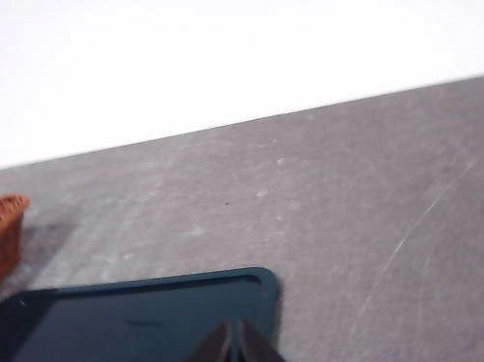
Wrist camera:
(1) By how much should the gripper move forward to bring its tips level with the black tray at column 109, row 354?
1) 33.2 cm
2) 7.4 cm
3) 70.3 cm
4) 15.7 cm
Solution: 4
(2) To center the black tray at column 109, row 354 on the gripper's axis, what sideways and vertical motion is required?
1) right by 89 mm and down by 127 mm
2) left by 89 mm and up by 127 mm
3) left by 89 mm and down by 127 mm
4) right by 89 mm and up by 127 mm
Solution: 3
